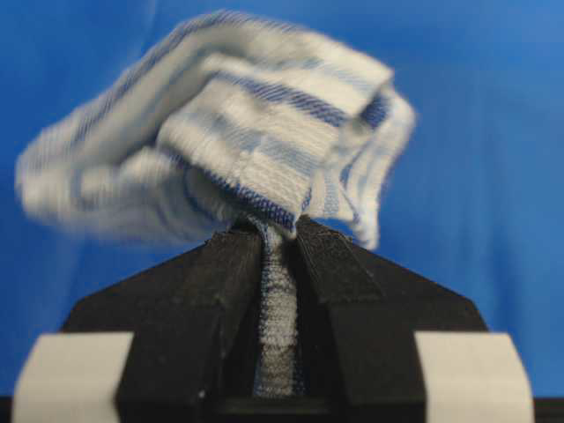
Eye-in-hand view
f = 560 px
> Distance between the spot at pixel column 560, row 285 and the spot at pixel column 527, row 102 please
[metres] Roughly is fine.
0.37 metres
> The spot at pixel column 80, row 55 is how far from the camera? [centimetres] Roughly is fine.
44 centimetres
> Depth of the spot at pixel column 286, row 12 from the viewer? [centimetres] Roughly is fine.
46 centimetres
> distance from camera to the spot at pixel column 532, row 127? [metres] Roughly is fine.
0.41 metres
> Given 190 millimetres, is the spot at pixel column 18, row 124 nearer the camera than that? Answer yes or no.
No
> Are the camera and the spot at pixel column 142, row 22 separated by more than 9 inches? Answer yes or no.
Yes
